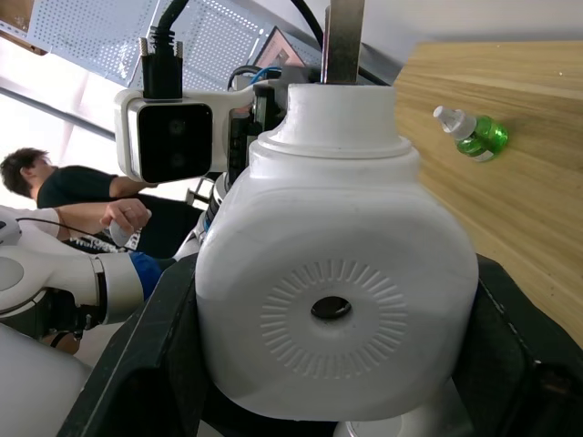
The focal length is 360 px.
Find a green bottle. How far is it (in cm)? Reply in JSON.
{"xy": [480, 137], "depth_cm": 38.5}
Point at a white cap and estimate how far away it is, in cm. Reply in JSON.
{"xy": [458, 123], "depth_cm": 38.2}
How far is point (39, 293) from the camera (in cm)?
28.4
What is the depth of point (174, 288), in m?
0.075
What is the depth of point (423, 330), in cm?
7.2
